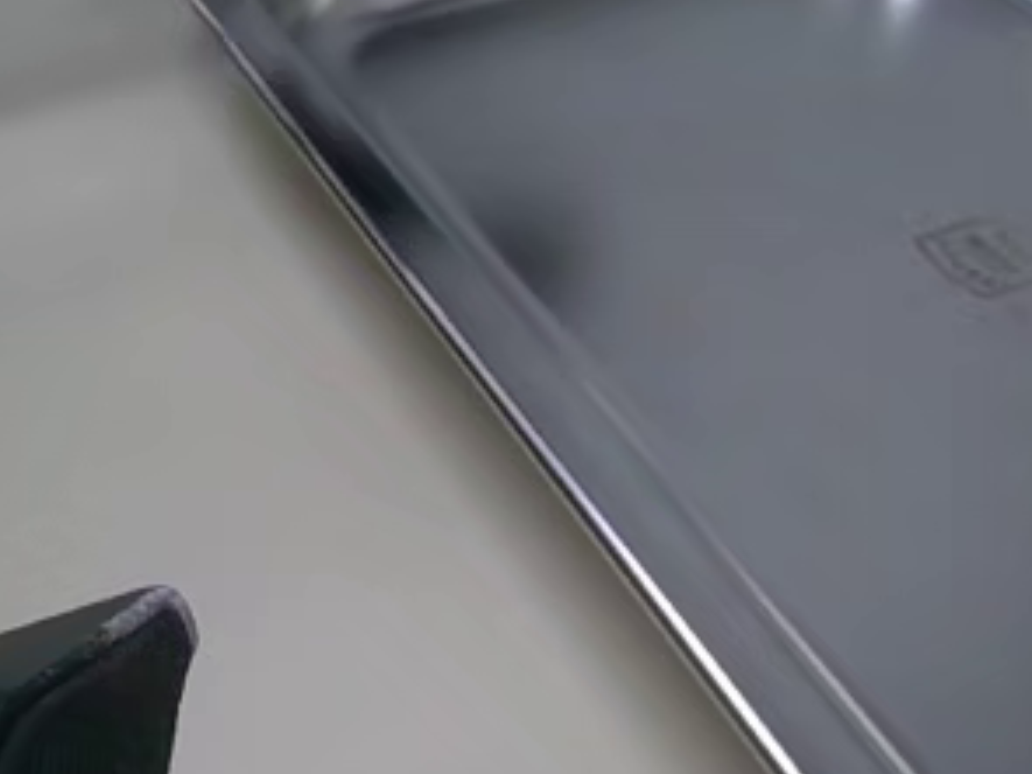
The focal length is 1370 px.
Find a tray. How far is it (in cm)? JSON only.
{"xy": [596, 96], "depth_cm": 28.9}
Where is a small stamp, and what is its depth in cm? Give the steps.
Position in the image: (981, 253)
Opposite edges: (941, 227), (1028, 286)
Span in pixels = √((1028 − 941)² + (286 − 227)²) = 105 px
Physical span ≈ 2.1 cm
Depth = focal length × physical span ÷ span in pixels = 1370 × 2.1 ÷ 105 = 27.4 cm
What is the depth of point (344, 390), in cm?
23.1
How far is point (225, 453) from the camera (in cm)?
22.1
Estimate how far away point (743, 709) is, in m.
0.16
